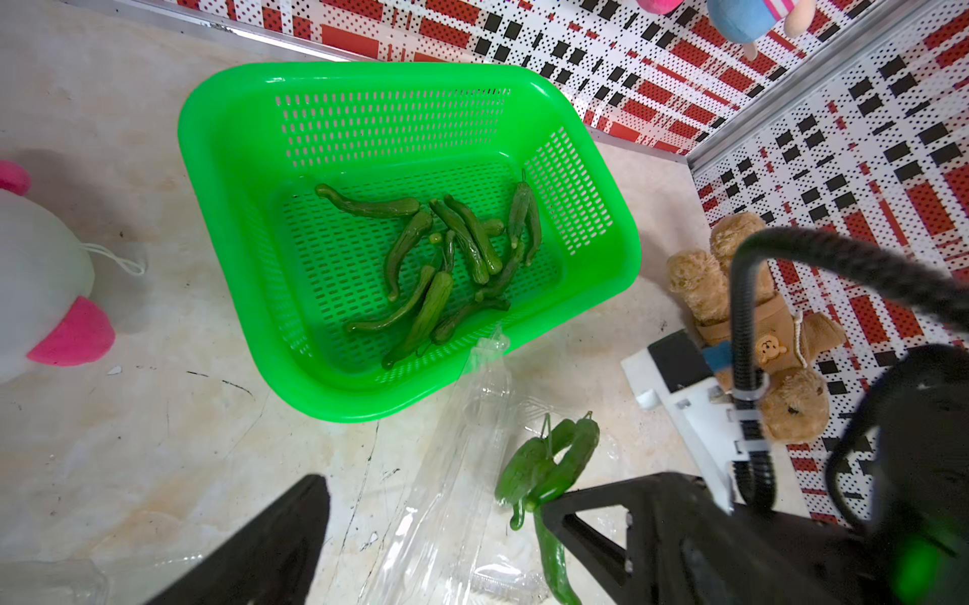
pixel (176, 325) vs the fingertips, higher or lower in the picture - higher
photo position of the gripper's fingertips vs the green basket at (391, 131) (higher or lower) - lower
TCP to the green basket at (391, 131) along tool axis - 33 centimeters
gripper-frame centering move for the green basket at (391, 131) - left by 10 centimeters, up by 7 centimeters
